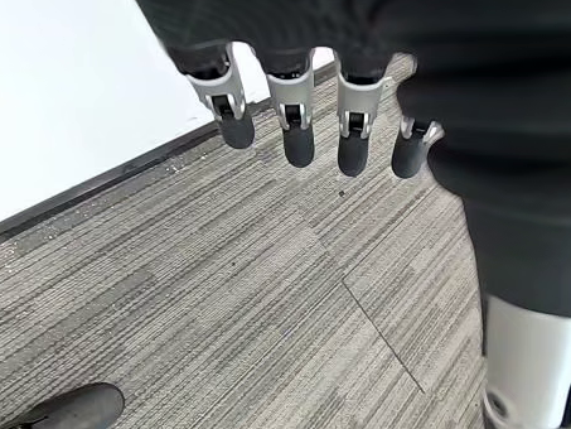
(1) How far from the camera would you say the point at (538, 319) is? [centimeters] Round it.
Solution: The camera is 6 centimeters from the point at (538, 319).
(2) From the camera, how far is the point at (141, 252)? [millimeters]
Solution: About 607 millimeters.
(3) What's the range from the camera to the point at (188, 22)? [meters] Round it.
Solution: The depth is 0.09 meters.
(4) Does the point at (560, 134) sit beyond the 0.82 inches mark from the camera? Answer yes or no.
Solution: Yes
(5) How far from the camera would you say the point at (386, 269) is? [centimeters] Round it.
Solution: 80 centimeters or so.
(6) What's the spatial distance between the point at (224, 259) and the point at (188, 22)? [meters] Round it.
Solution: approx 0.59 meters
